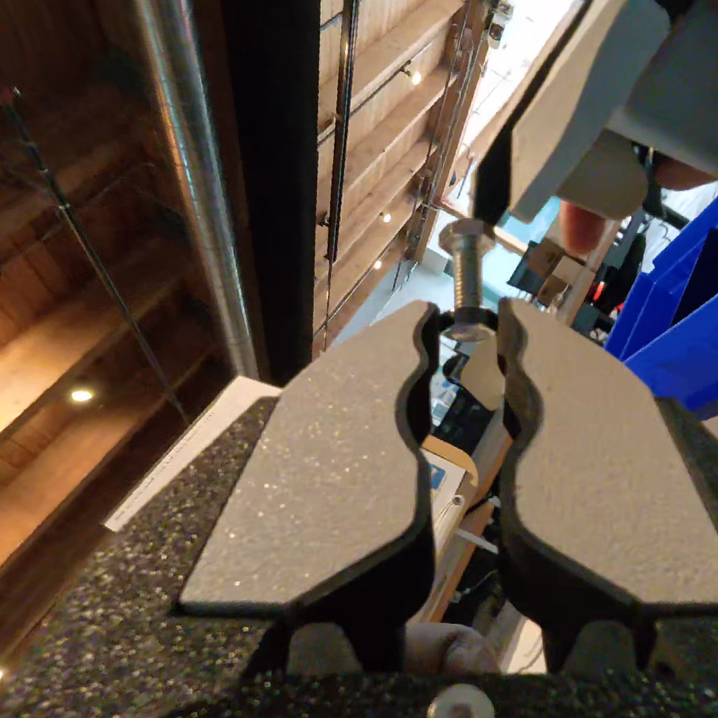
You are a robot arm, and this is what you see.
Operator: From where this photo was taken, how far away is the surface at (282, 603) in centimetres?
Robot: 6.6
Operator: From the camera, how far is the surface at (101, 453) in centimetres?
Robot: 479.8
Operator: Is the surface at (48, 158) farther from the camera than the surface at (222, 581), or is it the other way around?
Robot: surface at (48, 158)
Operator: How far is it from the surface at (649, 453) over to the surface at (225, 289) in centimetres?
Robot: 396.0
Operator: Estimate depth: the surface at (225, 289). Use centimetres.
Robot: 390.7
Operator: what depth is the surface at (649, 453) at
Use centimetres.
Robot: 7.8
